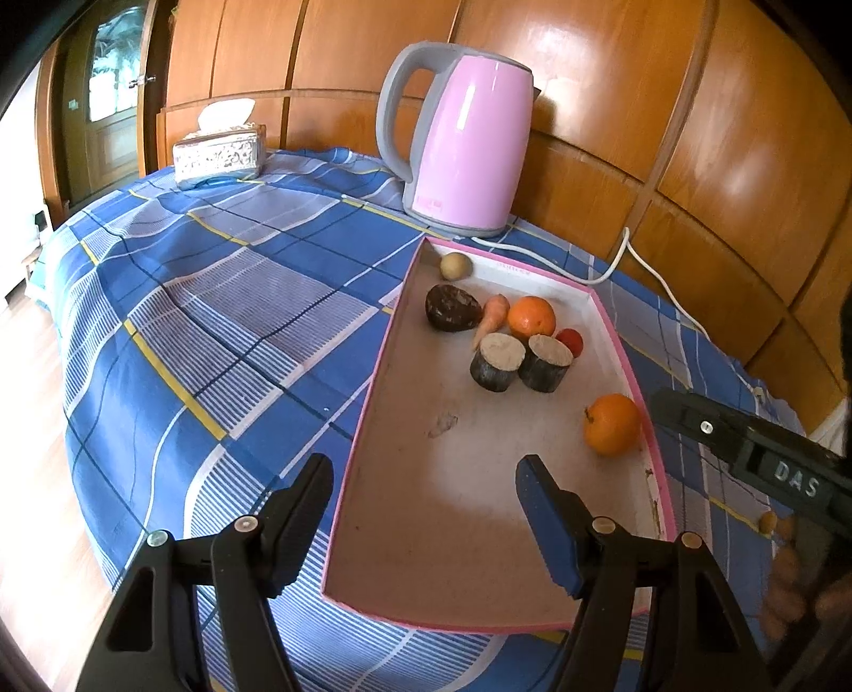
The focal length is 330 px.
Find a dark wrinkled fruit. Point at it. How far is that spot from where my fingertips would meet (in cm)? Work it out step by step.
Where the fingertips would meet: pixel (422, 455), depth ≈ 13.1 cm
Dark wrinkled fruit: pixel (451, 309), depth ≈ 23.3 cm
Forward = object depth - fingertip depth = 23.3 - 13.1 = 10.2 cm
Right of the fingertips ≈ 2.1 cm
Down from the fingertips ≈ -7.9 cm
Straight-line distance = sqrt(forward^2 + right^2 + down^2) = sqrt(10.2^2 + 2.1^2 + (-7.9)^2) = 13.1 cm
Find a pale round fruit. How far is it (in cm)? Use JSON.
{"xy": [457, 265], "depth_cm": 28.6}
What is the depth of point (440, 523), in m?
0.148
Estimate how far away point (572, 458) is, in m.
0.190
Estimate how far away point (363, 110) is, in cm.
49.1
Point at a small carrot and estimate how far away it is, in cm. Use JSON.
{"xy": [495, 311], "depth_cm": 24.8}
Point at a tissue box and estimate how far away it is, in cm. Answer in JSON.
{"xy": [232, 152], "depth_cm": 39.5}
